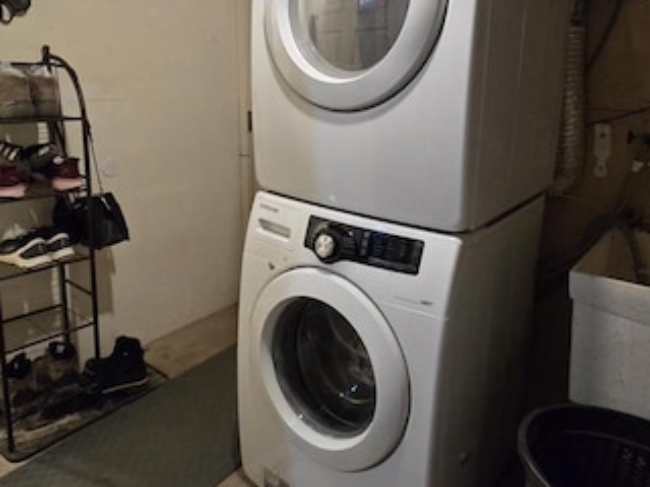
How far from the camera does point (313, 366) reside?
1.58 metres

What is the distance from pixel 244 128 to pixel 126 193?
71 centimetres

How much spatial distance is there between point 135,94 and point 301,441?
1.61 meters

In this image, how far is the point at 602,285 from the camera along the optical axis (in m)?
1.21

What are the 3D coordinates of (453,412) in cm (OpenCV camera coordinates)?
(31, 38, 124)

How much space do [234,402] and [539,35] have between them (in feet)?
5.69

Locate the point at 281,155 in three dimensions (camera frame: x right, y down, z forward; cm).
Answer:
(-11, -25, 135)

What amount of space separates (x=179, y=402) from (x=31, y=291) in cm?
72

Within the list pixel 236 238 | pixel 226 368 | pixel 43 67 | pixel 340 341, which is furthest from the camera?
pixel 236 238

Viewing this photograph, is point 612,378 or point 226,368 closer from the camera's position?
point 612,378

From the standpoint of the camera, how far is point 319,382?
158 centimetres

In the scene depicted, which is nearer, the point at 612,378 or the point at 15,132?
the point at 612,378

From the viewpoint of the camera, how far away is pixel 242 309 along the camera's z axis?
1.52 m

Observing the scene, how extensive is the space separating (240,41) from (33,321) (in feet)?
5.18

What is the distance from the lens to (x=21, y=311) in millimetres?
2139

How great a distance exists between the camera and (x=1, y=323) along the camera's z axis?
1931 millimetres

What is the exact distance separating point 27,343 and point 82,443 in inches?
18.8

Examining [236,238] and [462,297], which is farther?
[236,238]

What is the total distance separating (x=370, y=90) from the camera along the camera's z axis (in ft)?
3.58

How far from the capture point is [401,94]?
1068 millimetres

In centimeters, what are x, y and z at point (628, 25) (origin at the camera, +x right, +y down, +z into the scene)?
(98, -71, 148)

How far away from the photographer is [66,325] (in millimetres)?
2257

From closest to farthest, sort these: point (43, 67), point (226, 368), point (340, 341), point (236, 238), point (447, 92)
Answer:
1. point (447, 92)
2. point (340, 341)
3. point (43, 67)
4. point (226, 368)
5. point (236, 238)
